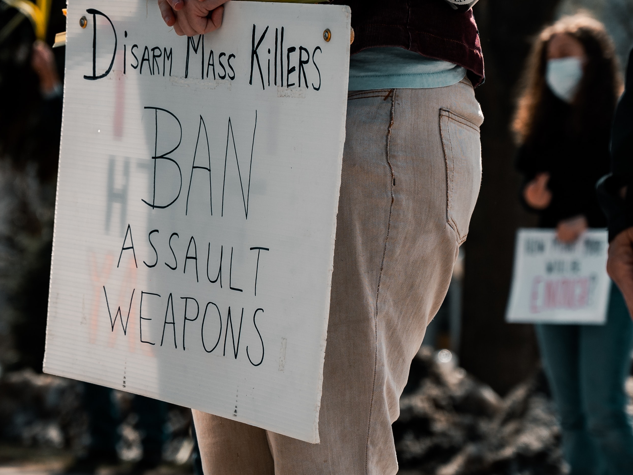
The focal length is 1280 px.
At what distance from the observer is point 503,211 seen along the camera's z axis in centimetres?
914

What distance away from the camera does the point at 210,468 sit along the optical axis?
7.38 feet

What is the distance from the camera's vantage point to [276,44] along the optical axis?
202cm

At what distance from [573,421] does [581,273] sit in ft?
1.83

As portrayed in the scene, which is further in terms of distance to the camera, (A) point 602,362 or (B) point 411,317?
(A) point 602,362

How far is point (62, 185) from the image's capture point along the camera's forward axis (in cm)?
232

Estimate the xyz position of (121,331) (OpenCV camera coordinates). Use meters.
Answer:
(-0.34, 0.16, 2.22)

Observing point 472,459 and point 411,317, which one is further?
point 472,459

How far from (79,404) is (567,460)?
4.50 m

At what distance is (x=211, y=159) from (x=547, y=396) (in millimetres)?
4448

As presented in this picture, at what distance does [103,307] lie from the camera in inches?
88.7

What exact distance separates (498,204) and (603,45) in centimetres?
402

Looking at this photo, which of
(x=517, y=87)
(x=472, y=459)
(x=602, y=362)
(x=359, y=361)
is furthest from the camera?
(x=517, y=87)

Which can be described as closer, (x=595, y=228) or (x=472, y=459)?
(x=595, y=228)

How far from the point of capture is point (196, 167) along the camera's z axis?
7.00 feet

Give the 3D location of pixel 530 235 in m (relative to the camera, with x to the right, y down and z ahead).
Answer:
(0.89, -0.01, 5.34)

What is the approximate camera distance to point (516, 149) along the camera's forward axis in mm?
7484

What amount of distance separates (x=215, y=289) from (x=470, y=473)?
454 cm

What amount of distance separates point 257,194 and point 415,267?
28 cm

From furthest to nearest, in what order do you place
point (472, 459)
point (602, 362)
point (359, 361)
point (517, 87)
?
point (517, 87), point (472, 459), point (602, 362), point (359, 361)

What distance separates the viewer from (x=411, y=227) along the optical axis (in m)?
2.05

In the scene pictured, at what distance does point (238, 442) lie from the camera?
222 cm

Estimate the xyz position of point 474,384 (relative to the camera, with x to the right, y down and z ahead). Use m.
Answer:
(0.90, 0.83, 7.35)
